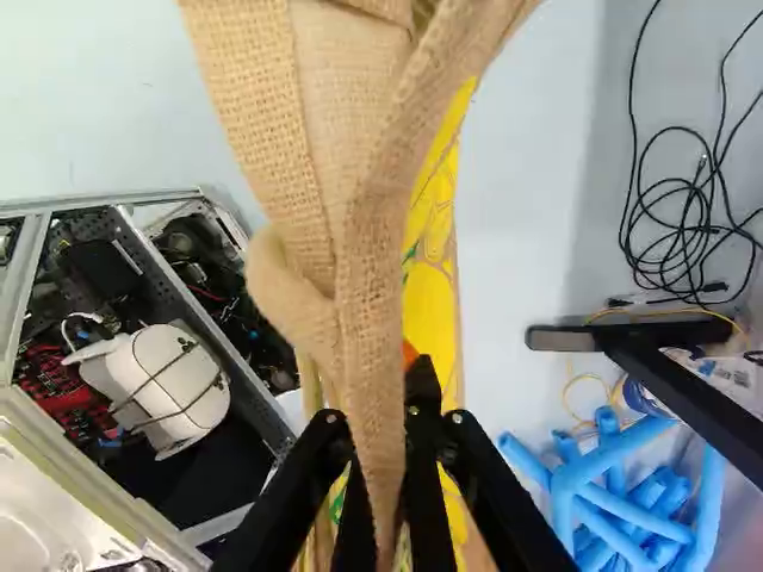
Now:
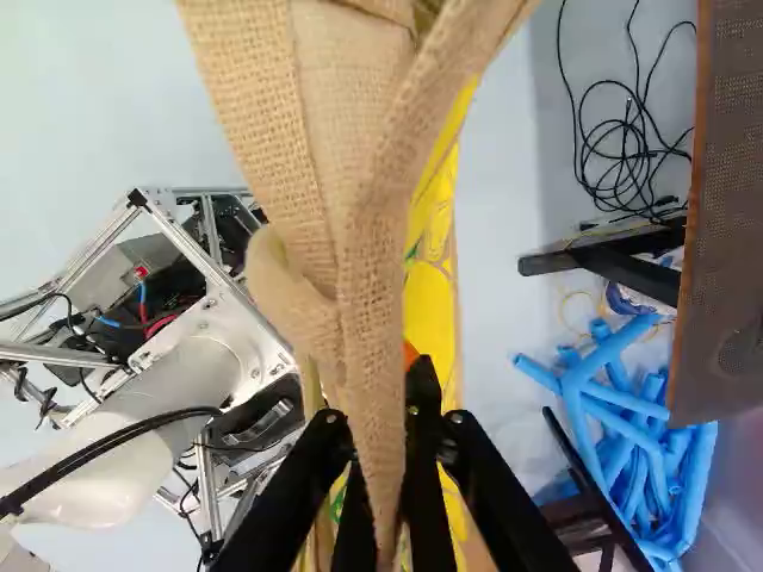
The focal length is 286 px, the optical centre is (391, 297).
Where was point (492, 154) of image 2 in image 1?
[521, 194]
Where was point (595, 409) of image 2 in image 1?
[583, 512]
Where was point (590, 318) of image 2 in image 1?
[598, 406]
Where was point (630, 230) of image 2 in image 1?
[666, 314]
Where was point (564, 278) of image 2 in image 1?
[577, 360]
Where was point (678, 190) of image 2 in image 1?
[732, 277]
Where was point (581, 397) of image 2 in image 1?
[572, 500]
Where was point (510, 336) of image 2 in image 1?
[504, 411]
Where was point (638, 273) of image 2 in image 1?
[692, 401]
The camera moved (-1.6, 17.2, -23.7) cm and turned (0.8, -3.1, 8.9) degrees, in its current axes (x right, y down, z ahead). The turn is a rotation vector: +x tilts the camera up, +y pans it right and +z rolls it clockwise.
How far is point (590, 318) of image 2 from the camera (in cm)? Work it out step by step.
Match in image 1: (598, 406)
Lens distortion: small
Corrected for the turn = (598, 406) rotated by (-0.8, 3.1, -8.9) degrees = (639, 379)
Shift in y = 379 − 318 = 61 px
Pixels from centre = 379 − 297 = 82 px
Depth = (focal length × move down − pixels from centre × move ahead) / shift = (286 × 17.2 − 82 × (-23.7)) / 61 = (4919.2 − (-1943.4)) / 61 = 6862.6 / 61 = 112.5 cm
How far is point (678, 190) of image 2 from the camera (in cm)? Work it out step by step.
Match in image 1: (732, 277)
Lens distortion: too large to triangulate
Depth by eye ≈ 93.7 cm
